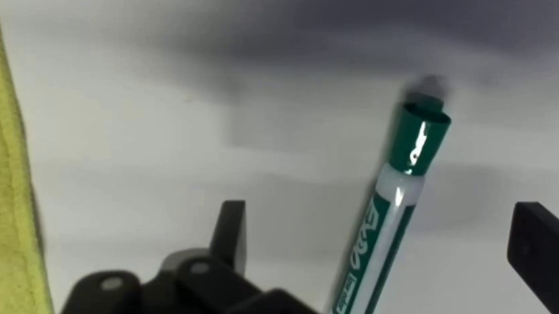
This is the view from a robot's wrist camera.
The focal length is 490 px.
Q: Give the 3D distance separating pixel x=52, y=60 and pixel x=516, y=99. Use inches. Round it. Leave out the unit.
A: 7
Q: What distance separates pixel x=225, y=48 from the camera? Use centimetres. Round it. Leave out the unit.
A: 17
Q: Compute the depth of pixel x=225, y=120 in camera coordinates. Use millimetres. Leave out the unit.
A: 182
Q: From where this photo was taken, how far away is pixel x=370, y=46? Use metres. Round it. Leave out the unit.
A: 0.17
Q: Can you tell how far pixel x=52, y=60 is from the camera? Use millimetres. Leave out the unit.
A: 165
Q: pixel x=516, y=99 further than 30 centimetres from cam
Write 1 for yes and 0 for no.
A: 0
